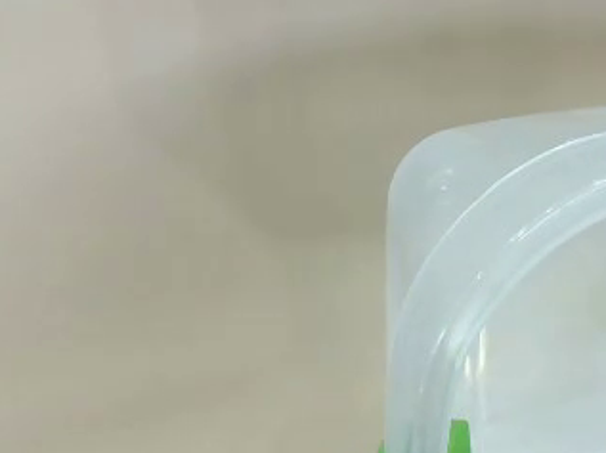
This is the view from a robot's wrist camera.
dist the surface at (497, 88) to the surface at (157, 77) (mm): 159
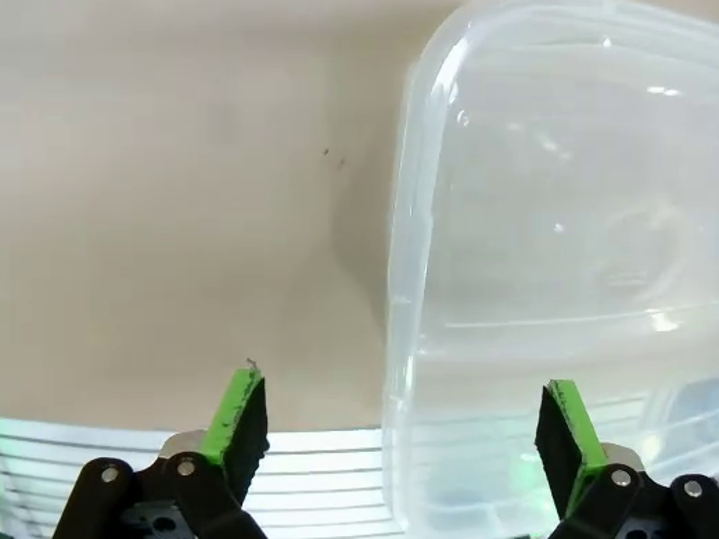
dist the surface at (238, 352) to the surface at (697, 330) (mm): 309
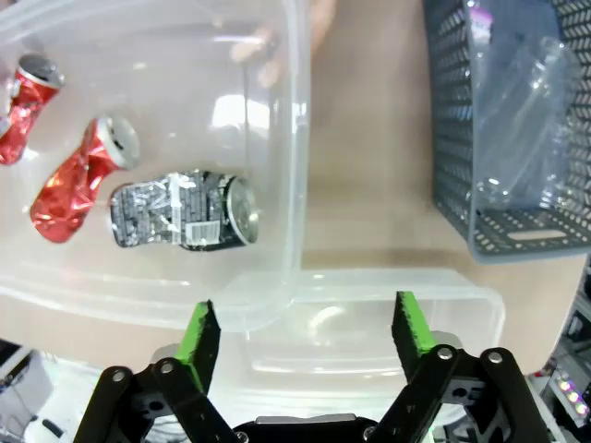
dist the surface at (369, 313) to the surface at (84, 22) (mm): 521
